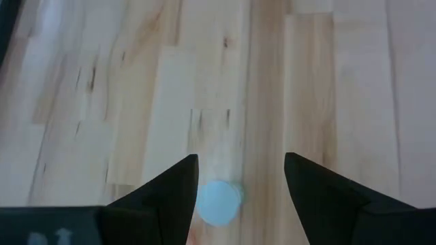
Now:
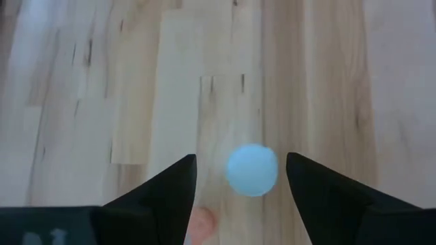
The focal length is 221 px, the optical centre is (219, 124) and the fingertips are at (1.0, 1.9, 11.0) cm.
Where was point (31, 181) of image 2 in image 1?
[31, 193]
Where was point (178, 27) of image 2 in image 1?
[175, 63]
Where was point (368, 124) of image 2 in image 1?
[334, 162]
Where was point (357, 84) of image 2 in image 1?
[326, 125]
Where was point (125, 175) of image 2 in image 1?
[118, 194]
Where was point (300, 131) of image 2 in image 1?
[275, 163]
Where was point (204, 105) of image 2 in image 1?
[192, 136]
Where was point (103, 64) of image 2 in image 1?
[105, 91]
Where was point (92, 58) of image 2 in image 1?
[95, 85]
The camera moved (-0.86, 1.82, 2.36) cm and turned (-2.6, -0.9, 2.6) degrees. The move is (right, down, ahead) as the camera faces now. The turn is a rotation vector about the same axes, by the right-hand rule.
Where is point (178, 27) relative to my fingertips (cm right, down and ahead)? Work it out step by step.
In image 1: (175, 63)
Lens distortion: small
Corrected for the turn = (175, 63) rotated by (2.6, 0.9, -2.6) degrees = (175, 54)
Shift in y = 54 - 27 = 27 px
Pixels from centre = 54 - 124 = -70 px
Depth = (focal length * move down - pixels from centre * move ahead) / shift = (221 * 1.82 - (-70) * 2.36) / 27 = (402.22 - (-165.2)) / 27 = 567.42 / 27 = 21.0 cm
Right of the camera = (x - centre x) * depth / focal length = (178 - 219) * 21.0 / 221 = -3.9 cm
Down from the camera = (y - centre y) * depth / focal length = (27 - 124) * 21.0 / 221 = -9.2 cm
From the fingertips = (right, down, depth) - fingertips = (-3.9, -9.2, 21.0) - (1.0, 1.9, 11.0) = (-4.9, -11.1, 10.0) cm
Would the fingertips close on that exact spot? no
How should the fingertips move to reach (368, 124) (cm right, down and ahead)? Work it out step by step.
In image 1: (334, 162)
Lens distortion: small
Corrected for the turn = (334, 162) rotated by (2.6, 0.9, -2.6) degrees = (339, 147)
Shift in x = 339 - 368 = -29 px
Pixels from centre = 339 - 219 = 120 px
Depth = (focal length * move right - pixels from centre * move ahead) / shift = (221 * (-0.86) - 120 * 2.36) / (-29) = (-190.06 - 283.2) / (-29) = -473.26 / (-29) = 16.3 cm
Right of the camera = (x - centre x) * depth / focal length = (368 - 219) * 16.3 / 221 = 11.0 cm
Down from the camera = (y - centre y) * depth / focal length = (124 - 124) * 16.3 / 221 = 0.0 cm
From the fingertips = (right, down, depth) - fingertips = (11.0, 0.0, 16.3) - (1.0, 1.9, 11.0) = (10.0, -1.9, 5.3) cm
Would the fingertips close on that exact spot? no
